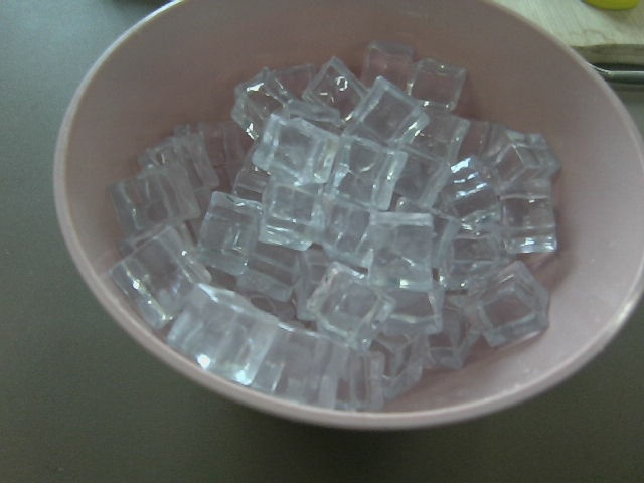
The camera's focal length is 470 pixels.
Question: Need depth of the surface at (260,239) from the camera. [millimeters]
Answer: Approx. 182 mm

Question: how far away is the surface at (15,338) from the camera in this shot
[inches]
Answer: Approx. 8.5 in

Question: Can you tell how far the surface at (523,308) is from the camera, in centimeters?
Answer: Approx. 16.9 cm

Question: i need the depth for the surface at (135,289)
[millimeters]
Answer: Approx. 146 mm

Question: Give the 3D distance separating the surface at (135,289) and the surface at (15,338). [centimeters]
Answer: Approx. 11.2 cm

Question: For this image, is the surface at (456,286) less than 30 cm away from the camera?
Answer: Yes

